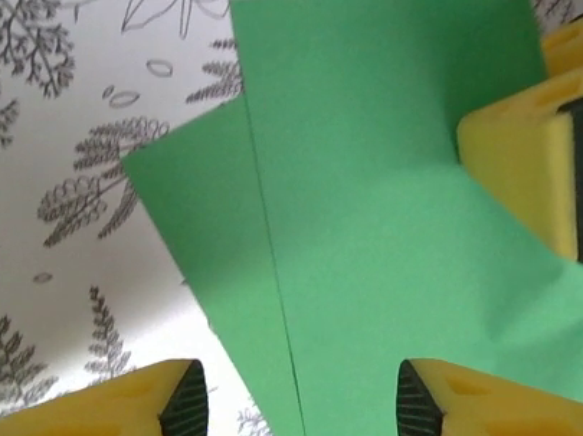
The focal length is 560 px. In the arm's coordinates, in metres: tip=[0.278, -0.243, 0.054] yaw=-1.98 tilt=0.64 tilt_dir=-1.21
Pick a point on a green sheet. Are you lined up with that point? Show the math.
Green sheet: pixel (399, 264)
Spot straight below the gripper: (219, 326)
Error right in the image: about 0.050 m
Error up in the image: about 0.010 m
Image right, in the arm's axes = (cos(yaw), sin(yaw)) = (cos(-1.98), sin(-1.98)) = (-0.398, -0.917)
Image up, in the arm's axes = (-sin(yaw), cos(yaw)) = (0.917, -0.398)
Move = error right * image right + error up * image up = 0.050 * (-0.398, -0.917) + 0.010 * (0.917, -0.398) = (-0.011, -0.050) m
Goal = tip + move = (0.278, -0.243) + (-0.011, -0.050) = (0.267, -0.293) m
Distance to move = sqrt((-0.011)^2 + (-0.050)^2) = 0.051 m
Lined up (within 0.02 m)? 0.051 >= 0.02, so no
